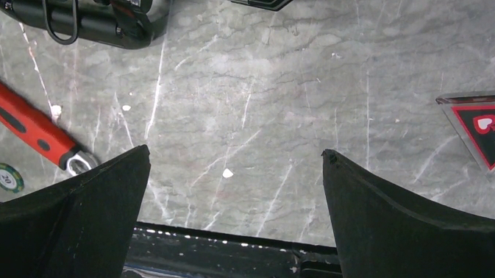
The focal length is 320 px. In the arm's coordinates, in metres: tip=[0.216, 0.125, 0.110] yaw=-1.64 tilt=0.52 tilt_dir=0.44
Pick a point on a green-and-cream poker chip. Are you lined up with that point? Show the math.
Green-and-cream poker chip: pixel (6, 175)
Where the gripper would land: (274, 85)
Offset right in the image ≈ -0.307 m
Offset up in the image ≈ -0.135 m
Image right, in the arm's axes = (cos(yaw), sin(yaw)) = (cos(-1.64), sin(-1.64)) = (-0.069, -0.998)
Image up, in the arm's axes = (-sin(yaw), cos(yaw)) = (0.998, -0.069)
Move = offset right × image right + offset up × image up = -0.307 × (-0.069, -0.998) + (-0.135) × (0.998, -0.069) = (-0.114, 0.316) m
Goal = tip + move = (0.216, 0.125) + (-0.114, 0.316) = (0.102, 0.441) m
Length of the move = √((-0.114)² + 0.316²) = 0.336 m
Lined up (within 0.02 m)? 0.336 ≥ 0.02, so no
